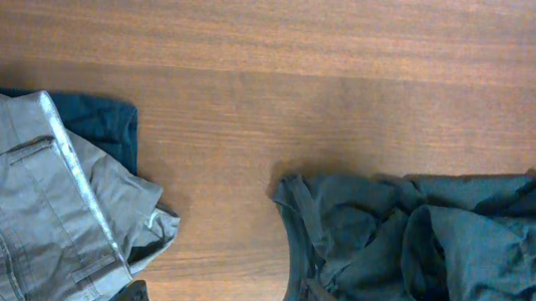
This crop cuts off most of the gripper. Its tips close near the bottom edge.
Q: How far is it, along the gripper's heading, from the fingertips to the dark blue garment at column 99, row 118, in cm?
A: approximately 32.3cm
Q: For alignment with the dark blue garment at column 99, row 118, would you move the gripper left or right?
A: left
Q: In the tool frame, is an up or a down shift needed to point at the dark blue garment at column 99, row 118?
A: down
